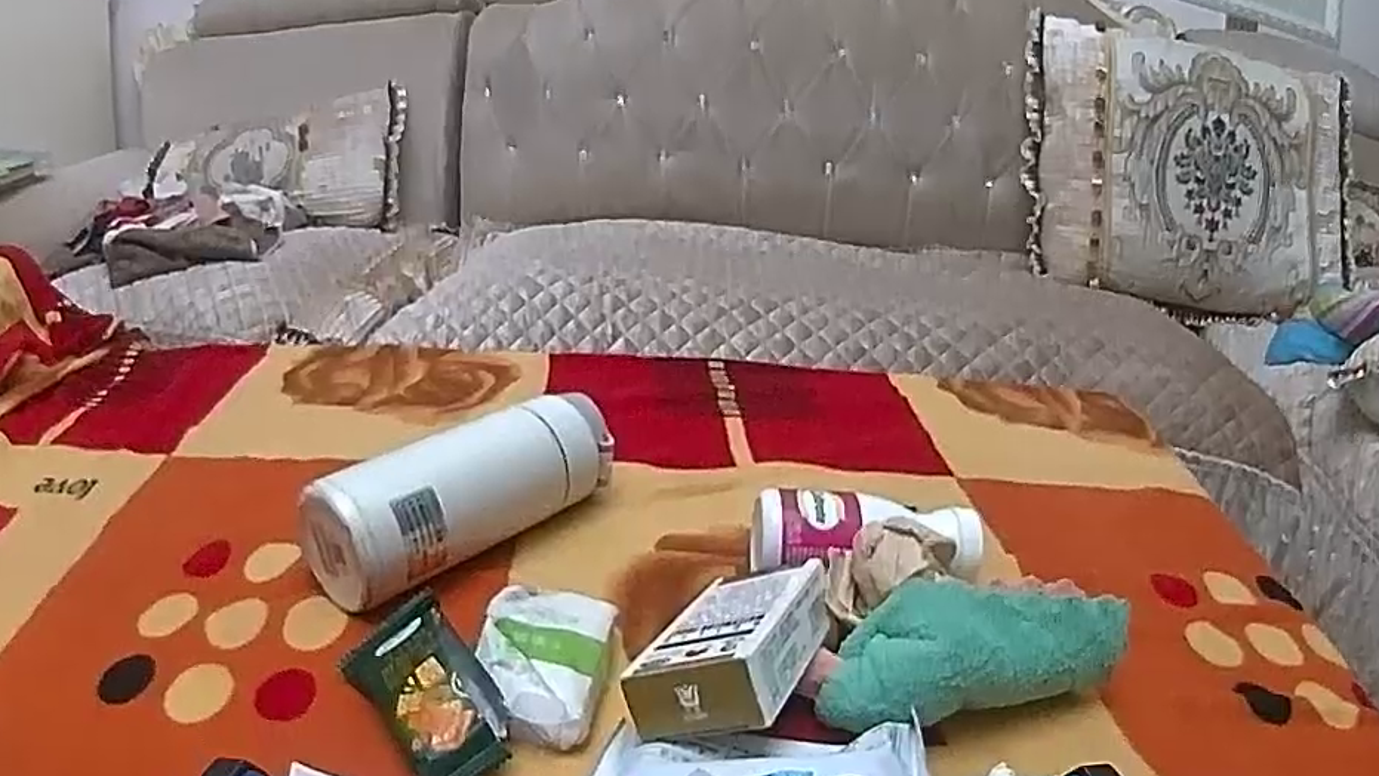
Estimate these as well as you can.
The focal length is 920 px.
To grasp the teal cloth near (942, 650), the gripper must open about 0.048m.
